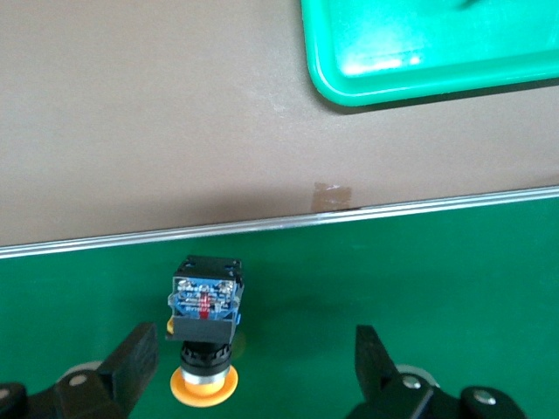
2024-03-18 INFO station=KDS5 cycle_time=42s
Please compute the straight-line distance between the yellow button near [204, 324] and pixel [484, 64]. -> Looks like 9.8 inches.
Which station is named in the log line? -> KDS5
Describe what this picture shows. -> A push-button part with a yellow end and a clear-sided block lies on a green surface between two black gripper fingers, with a metal strip, a tan surface and part of a green tray beyond it.
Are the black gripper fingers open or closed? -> The gripper fingers are open, with a gap between them.
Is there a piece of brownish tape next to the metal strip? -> Yes, a small piece of brownish tape is stuck beside the metal strip.
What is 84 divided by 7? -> 84 divided by 7 is 12.
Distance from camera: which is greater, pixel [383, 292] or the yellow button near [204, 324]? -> Pixel [383, 292] is farther.
